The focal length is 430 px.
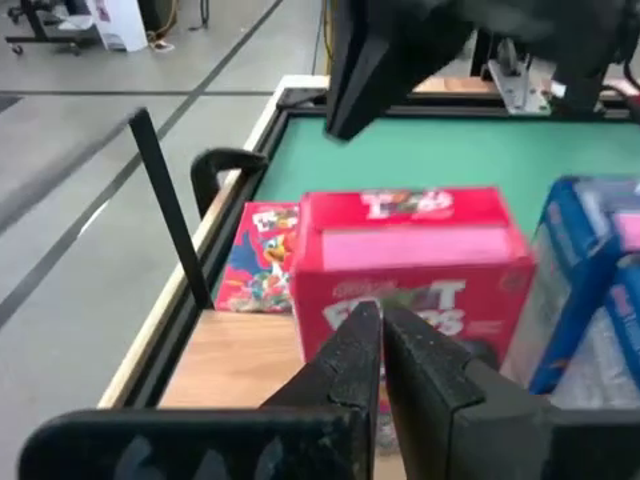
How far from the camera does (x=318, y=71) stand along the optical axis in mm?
3038

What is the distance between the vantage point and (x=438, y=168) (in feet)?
1.50

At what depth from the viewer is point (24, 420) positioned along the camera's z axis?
47.56 inches

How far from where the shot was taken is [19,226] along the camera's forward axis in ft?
6.19

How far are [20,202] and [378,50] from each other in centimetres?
16.0

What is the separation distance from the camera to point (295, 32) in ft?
12.36

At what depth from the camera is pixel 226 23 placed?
411.6cm

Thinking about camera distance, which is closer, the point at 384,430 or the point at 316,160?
the point at 384,430

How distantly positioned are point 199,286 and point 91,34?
4210 millimetres

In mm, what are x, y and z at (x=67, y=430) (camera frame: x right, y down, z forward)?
(-21, 16, 36)

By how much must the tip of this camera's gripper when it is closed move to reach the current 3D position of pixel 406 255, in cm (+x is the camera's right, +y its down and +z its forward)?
(1.0, -1.6, 2.0)

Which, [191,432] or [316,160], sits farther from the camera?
[316,160]

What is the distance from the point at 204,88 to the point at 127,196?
1.22 metres

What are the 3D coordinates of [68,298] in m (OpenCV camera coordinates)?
(-0.880, 0.204, 1.548)

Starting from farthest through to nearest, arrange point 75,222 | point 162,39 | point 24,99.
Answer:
1. point 162,39
2. point 24,99
3. point 75,222

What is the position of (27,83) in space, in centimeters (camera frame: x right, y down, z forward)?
(-205.6, -110.3, 312.7)

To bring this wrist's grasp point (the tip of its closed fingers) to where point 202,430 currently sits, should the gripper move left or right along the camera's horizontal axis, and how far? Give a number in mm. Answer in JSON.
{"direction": "left", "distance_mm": 25}

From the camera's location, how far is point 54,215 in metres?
1.93

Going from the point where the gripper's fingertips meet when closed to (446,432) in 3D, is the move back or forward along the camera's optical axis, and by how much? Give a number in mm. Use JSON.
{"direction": "back", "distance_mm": 49}

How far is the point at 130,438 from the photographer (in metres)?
0.04

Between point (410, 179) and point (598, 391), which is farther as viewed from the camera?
point (410, 179)

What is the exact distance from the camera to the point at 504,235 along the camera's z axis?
0.13m

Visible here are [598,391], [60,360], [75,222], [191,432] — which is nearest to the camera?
[191,432]

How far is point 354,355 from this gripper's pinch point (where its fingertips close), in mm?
36

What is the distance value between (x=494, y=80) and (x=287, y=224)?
1.497ft

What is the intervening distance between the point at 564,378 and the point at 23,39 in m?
4.71

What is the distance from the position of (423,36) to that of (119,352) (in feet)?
4.62
